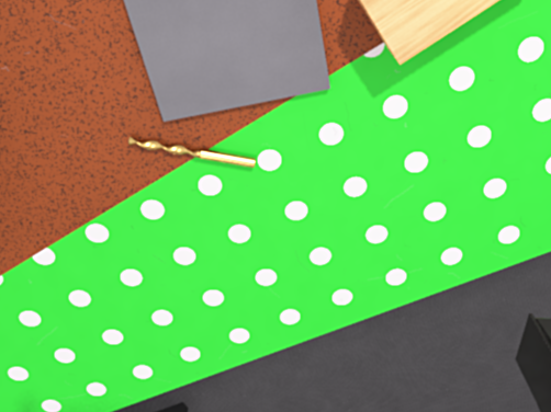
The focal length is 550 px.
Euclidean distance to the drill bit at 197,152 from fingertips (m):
0.18
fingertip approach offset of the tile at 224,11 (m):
0.17
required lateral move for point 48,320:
left
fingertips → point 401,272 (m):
0.23
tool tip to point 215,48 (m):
0.17
